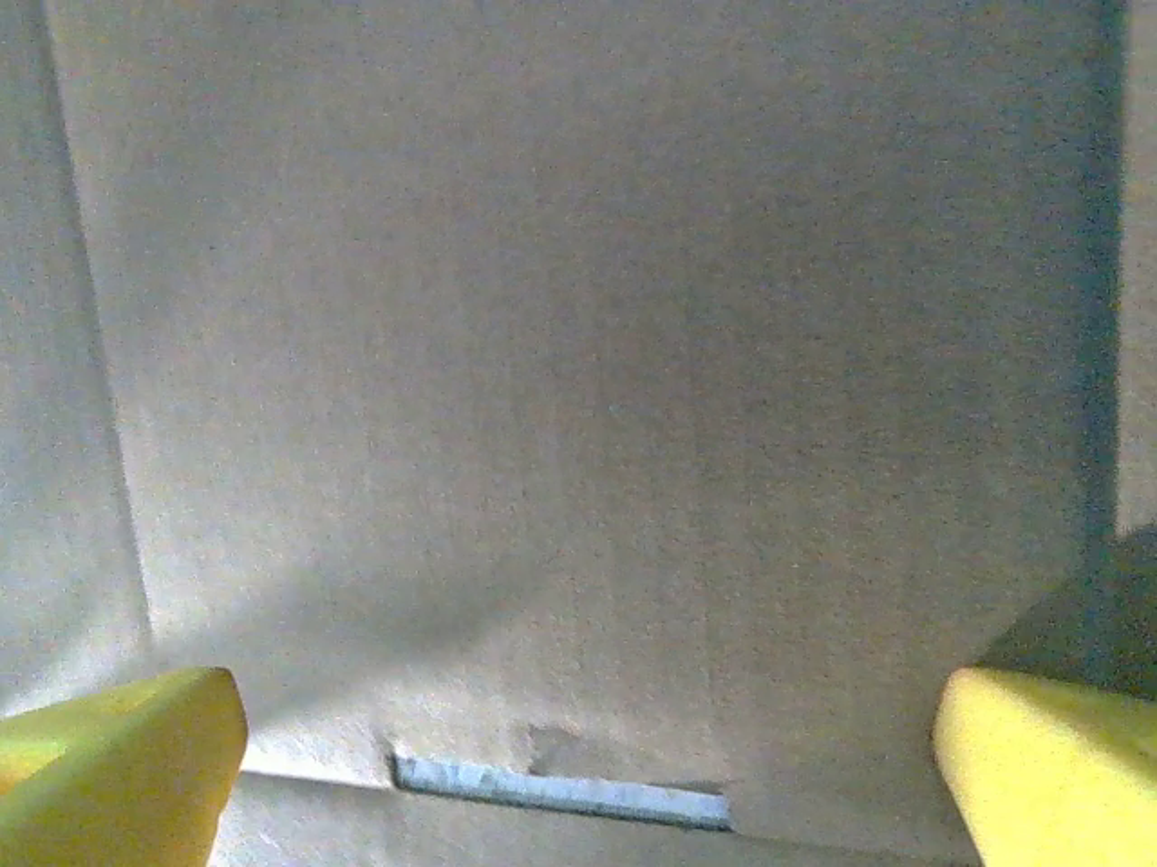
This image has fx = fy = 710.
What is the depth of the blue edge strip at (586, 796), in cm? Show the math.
Physical size ≈ 5.7 cm
Opposite edges: (393, 772), (727, 814)
Size in the image = √((727 − 393)² + (814 − 772)²) = 337 px
Distance from the camera = focal length × physical size / size in the image = 710 × 5.7 / 337 = 12.0 cm
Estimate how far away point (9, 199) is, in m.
0.13
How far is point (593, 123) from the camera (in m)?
0.10
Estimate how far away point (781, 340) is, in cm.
9.3
